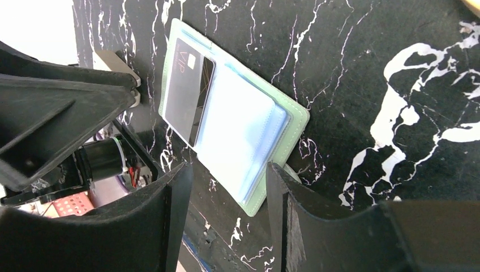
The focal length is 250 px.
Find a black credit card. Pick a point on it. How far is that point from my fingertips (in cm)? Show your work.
Where the fingertips would meet: at (227, 167), depth ≈ 14.9 cm
Black credit card: at (192, 66), depth ≈ 21.6 cm
Forward = object depth − fingertip depth = 21.6 − 14.9 = 6.7 cm
Right of the fingertips ≈ -3.4 cm
Down from the fingertips ≈ -8.1 cm
Distance = √(forward² + right² + down²) = √(6.7² + (-3.4)² + (-8.1)²) = 11.0 cm
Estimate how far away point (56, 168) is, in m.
0.307
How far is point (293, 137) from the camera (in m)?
0.157
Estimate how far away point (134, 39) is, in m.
0.299
